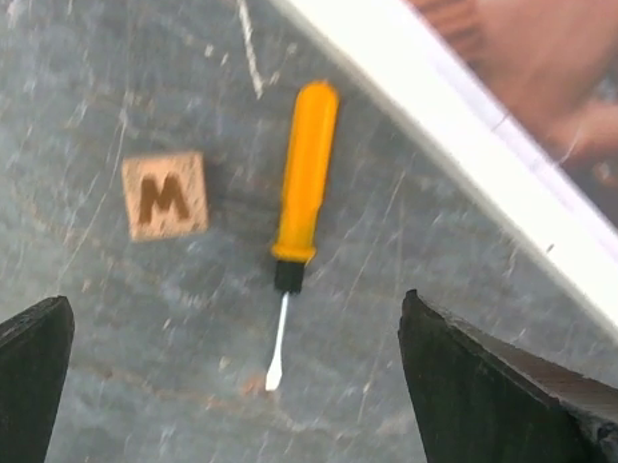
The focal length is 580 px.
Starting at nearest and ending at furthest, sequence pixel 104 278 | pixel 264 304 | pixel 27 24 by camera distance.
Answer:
pixel 27 24, pixel 104 278, pixel 264 304

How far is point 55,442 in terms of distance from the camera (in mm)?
251

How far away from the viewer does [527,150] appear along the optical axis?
28.4 cm

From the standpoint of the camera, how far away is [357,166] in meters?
0.264

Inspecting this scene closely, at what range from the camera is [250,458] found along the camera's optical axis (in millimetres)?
280

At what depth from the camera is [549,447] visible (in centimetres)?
8.1

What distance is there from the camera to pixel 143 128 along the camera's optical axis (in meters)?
0.235

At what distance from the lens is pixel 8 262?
0.754 feet

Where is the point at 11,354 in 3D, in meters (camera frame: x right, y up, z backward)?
(-0.057, -0.023, -0.103)

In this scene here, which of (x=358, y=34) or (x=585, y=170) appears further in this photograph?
(x=585, y=170)

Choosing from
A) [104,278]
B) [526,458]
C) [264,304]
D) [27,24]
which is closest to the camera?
[526,458]

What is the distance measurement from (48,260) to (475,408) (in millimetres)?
192

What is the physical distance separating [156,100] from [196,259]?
0.070 m

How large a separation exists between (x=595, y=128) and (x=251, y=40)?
170mm

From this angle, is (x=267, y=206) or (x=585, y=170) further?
(x=585, y=170)

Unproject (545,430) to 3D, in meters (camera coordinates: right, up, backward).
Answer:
(0.032, -0.027, -0.082)

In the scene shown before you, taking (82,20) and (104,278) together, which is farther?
(104,278)

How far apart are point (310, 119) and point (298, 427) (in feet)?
0.490

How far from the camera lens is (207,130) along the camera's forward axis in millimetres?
242

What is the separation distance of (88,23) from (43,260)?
99mm

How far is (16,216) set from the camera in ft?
0.745

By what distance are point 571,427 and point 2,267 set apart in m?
0.224

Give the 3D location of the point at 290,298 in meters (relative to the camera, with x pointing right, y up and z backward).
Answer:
(-0.009, -0.031, -0.268)
